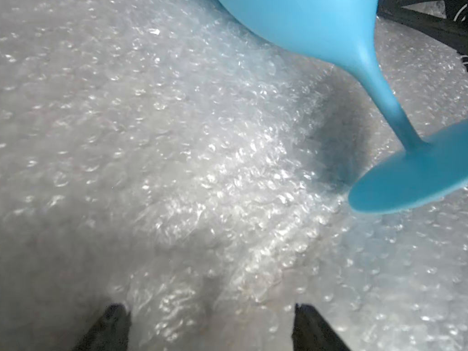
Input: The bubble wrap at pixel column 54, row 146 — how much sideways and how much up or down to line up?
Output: In the wrist camera view, aligning the jaws with the bubble wrap at pixel column 54, row 146 takes a move of 5.5 centimeters left and 4.4 centimeters up.
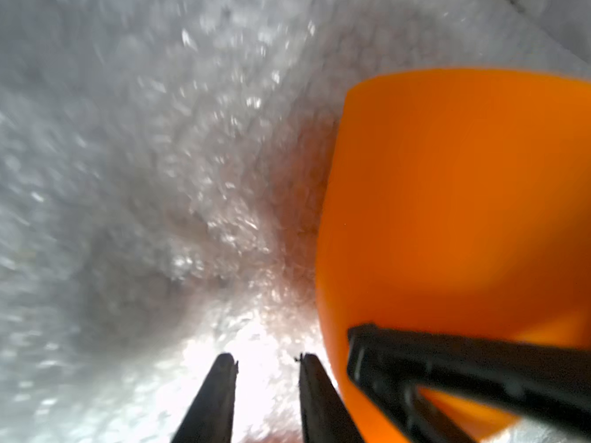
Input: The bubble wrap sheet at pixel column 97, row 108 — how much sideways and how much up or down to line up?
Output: In the wrist camera view, aligning the jaws with the bubble wrap sheet takes a move of 5.4 centimeters left and 7.3 centimeters up.
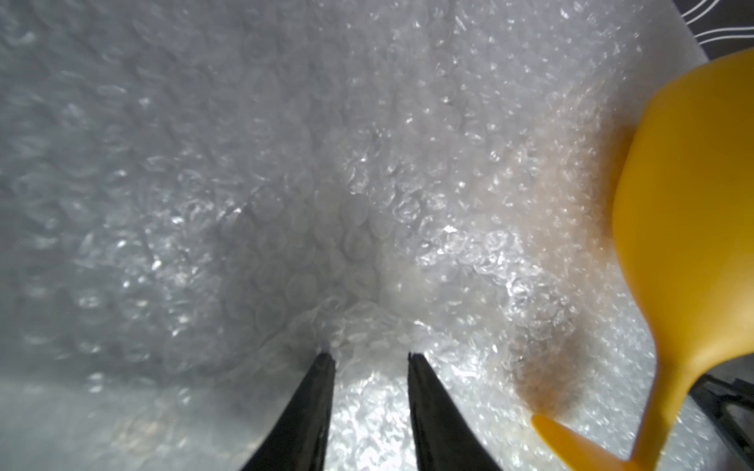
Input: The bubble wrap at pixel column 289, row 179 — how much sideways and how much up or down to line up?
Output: In the wrist camera view, aligning the jaws with the bubble wrap takes a move of 2.6 centimeters left and 6.3 centimeters up.
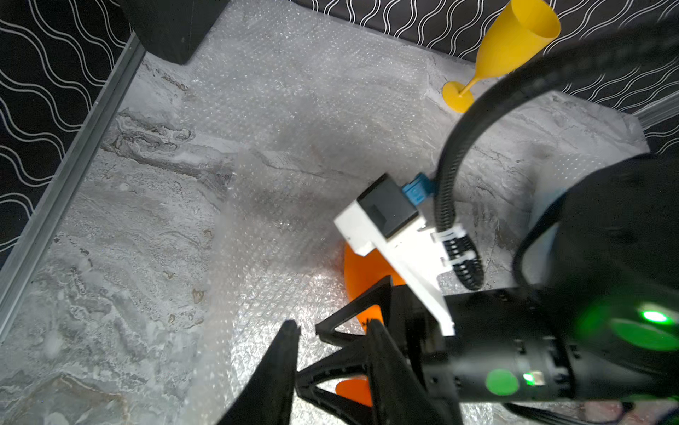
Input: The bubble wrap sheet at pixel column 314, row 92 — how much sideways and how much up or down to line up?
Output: In the wrist camera view, aligning the jaws with the bubble wrap sheet at pixel column 314, row 92 takes a move of 3.7 centimeters left and 6.3 centimeters up.
